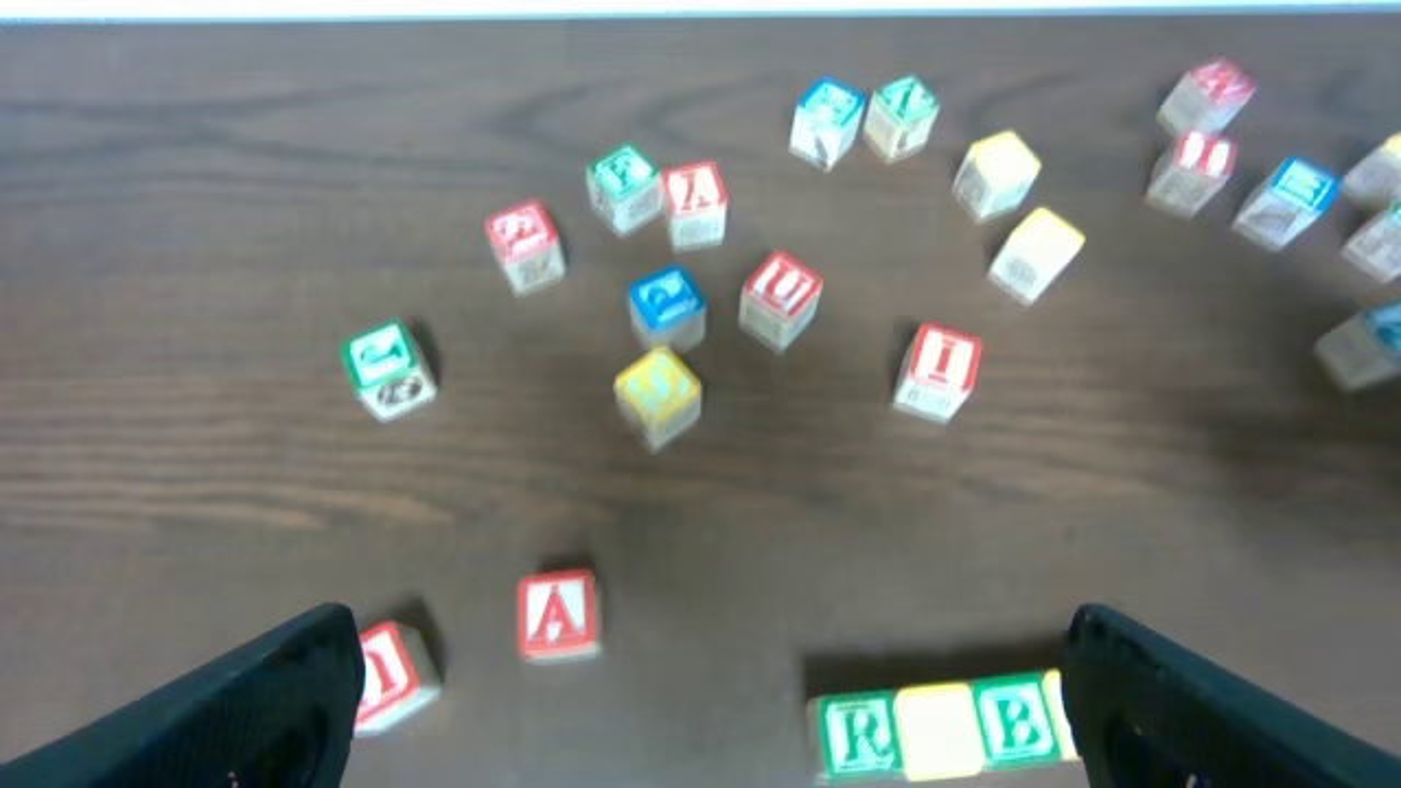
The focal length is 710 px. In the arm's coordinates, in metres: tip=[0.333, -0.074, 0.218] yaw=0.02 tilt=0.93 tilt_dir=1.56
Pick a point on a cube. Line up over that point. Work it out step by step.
Cube: pixel (557, 618)
Going straight down, the gripper lands at: (679, 721)
Gap right in the picture ≈ -0.049 m
Gap up in the picture ≈ 0.037 m
Picture right, in the arm's axes = (cos(yaw), sin(yaw)) = (cos(0.02), sin(0.02)) = (1.000, 0.020)
Picture up, in the arm's axes = (-sin(yaw), cos(yaw)) = (-0.020, 1.000)
Move = gap right × picture right + gap up × picture up = -0.049 × (1.000, 0.020) + 0.037 × (-0.020, 1.000) = (-0.050, 0.036) m
Target = tip + move = (0.333, -0.074) + (-0.050, 0.036) = (0.283, -0.038) m
Distance to move = √((-0.050)² + 0.036²) = 0.062 m
Lined up before the move (within 0.02 m)? 0.062 ≥ 0.02, so no
